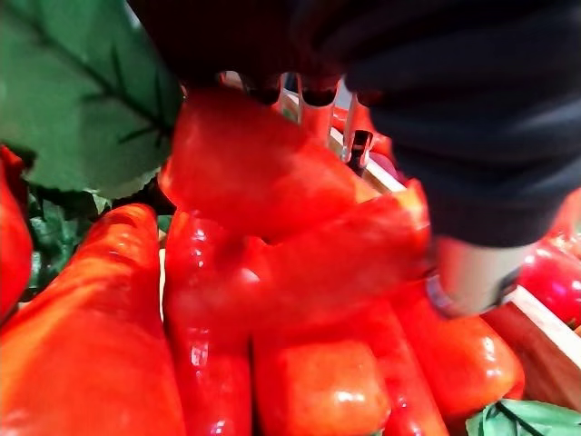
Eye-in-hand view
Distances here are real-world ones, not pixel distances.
- How far would I have to move to get from pixel (156, 348) to pixel (295, 235) in a straight line?
- 5 centimetres.
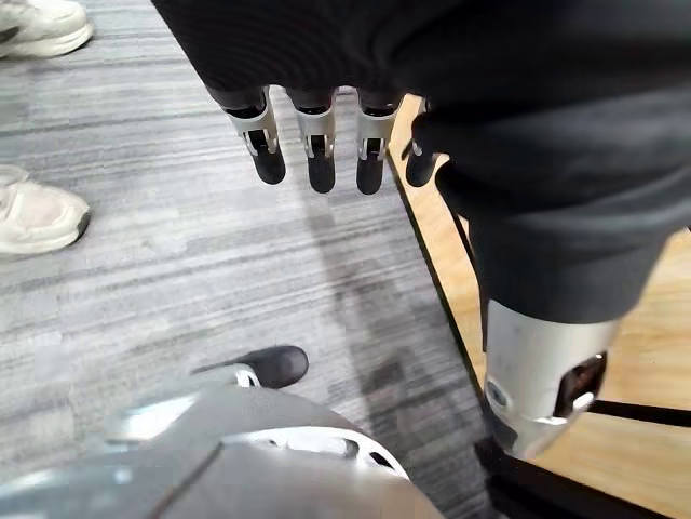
- How far would I have to move to get from pixel (320, 165) to pixel (79, 321) in a straight line?
- 65 centimetres.
